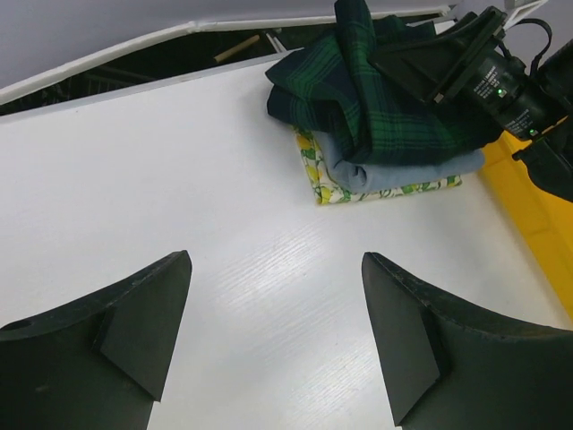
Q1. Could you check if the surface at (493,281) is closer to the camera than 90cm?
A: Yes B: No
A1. A

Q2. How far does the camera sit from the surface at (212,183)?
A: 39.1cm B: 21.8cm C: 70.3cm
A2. A

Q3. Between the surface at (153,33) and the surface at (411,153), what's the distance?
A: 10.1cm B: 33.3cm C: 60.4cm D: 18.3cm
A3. B

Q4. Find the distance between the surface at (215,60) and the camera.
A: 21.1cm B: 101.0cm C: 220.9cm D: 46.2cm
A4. D

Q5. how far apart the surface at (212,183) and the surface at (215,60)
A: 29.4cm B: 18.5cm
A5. B

